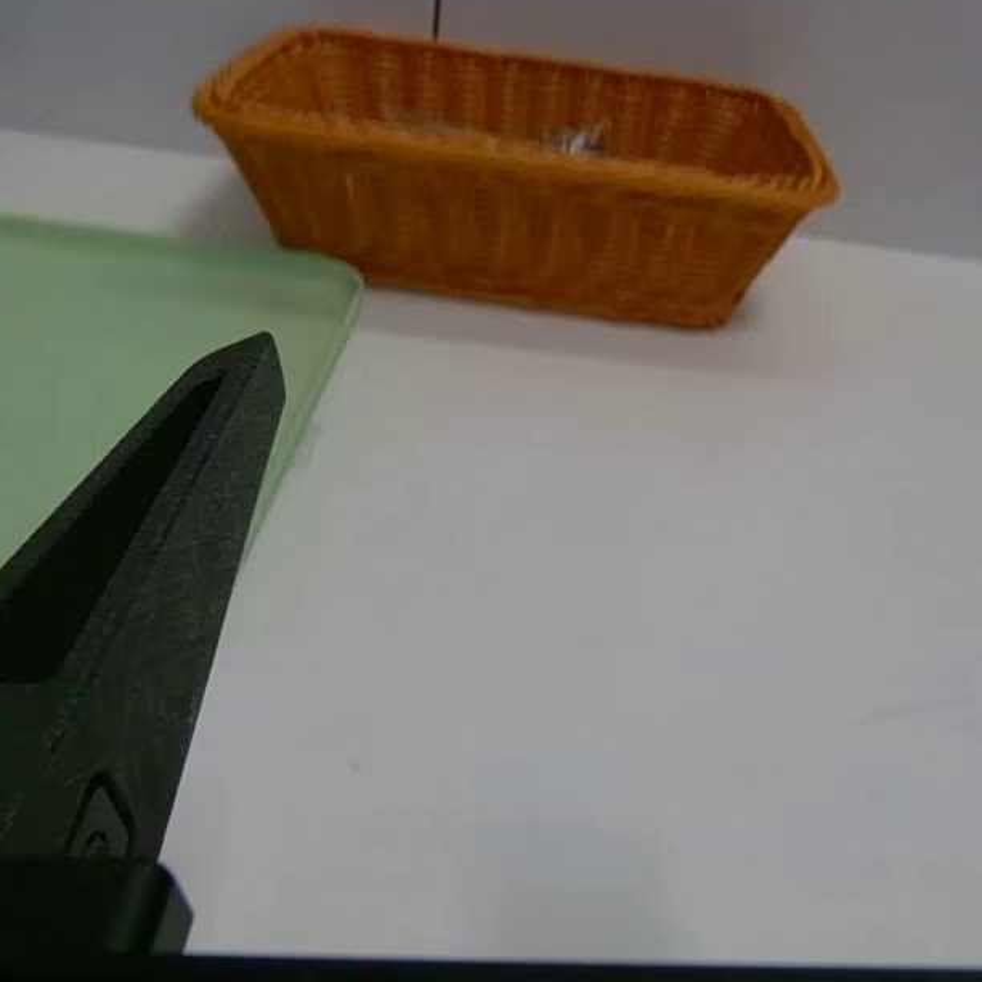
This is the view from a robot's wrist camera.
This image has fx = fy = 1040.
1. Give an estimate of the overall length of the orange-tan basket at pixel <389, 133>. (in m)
0.256
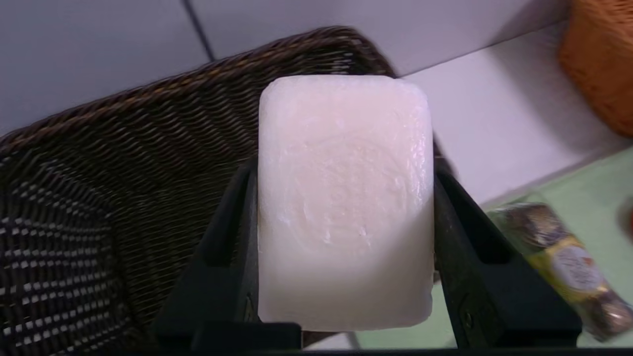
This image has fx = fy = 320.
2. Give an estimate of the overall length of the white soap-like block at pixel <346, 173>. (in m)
0.090
